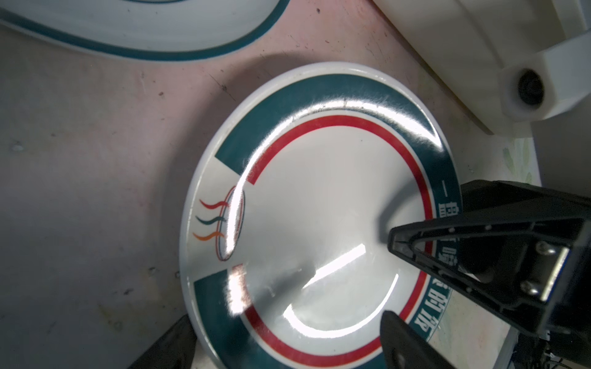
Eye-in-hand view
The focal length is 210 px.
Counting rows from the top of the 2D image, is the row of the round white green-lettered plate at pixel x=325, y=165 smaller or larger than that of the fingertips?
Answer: Smaller.
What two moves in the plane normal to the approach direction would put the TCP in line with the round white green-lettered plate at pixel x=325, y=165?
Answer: 0.022 m right / 0.047 m up.
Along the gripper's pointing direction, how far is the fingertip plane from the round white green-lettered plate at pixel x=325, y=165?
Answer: Approx. 0.059 m.
